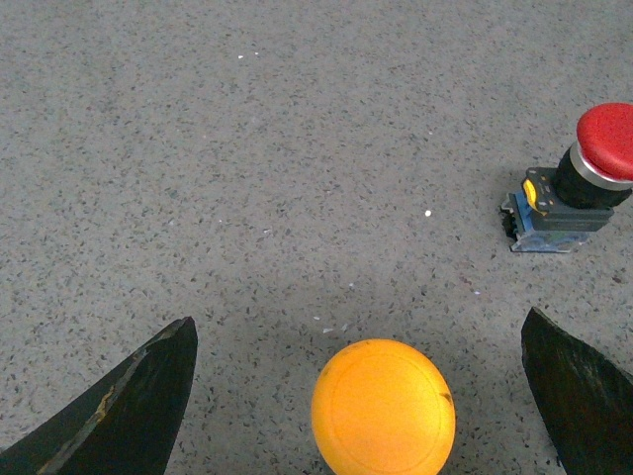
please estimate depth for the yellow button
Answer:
Around 9.7 centimeters.
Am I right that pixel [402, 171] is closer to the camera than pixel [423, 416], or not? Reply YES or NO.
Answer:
NO
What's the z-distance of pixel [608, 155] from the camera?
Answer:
It's 14.8 centimeters away.
